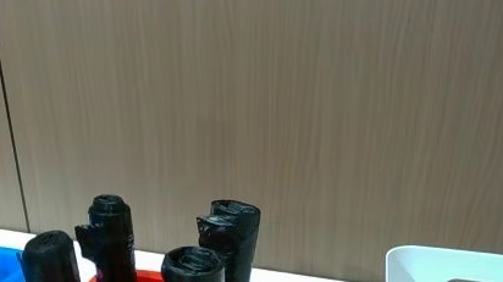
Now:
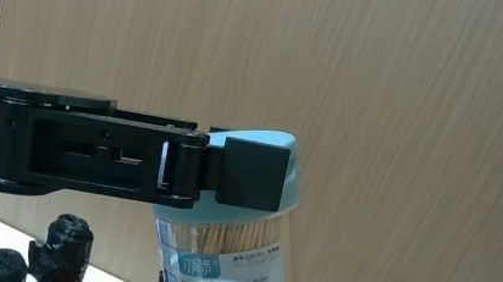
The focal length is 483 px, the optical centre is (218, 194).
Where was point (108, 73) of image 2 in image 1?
[107, 67]
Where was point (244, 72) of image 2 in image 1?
[228, 20]
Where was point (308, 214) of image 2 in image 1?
[331, 134]
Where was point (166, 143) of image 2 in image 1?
moved
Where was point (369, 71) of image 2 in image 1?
out of view
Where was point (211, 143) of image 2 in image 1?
moved
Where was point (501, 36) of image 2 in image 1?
out of view
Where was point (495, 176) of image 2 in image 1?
out of view
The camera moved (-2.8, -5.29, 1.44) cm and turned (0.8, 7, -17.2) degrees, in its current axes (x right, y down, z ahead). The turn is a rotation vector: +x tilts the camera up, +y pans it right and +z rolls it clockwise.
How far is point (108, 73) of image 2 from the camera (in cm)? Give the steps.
Same point in image 1: (107, 67)
Lens distortion: small
Without the rotation = (107, 67) rotated by (-0.8, -7, 17.2) degrees = (88, 33)
Shift in y = 33 − 73 = -40 px
Pixels from centre = 33 − 194 = -161 px
Depth = (focal length × move down − pixels from centre × move ahead) / shift = (483 × (-5.29) − (-161) × 1.44) / (-40) = (-2555.07 − (-231.84)) / (-40) = -2323.23 / (-40) = 58.1 cm
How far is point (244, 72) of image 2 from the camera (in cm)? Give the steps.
Same point in image 1: (228, 20)
Lens distortion: small
Without the rotation = (228, 20) rotated by (-0.8, -7, 17.2) degrees = (220, 30)
Shift in y = 30 − 72 = -42 px
Pixels from centre = 30 − 194 = -164 px
Depth = (focal length × move down − pixels from centre × move ahead) / shift = (483 × (-5.29) − (-164) × 1.44) / (-42) = (-2555.07 − (-236.16)) / (-42) = -2318.91 / (-42) = 55.2 cm
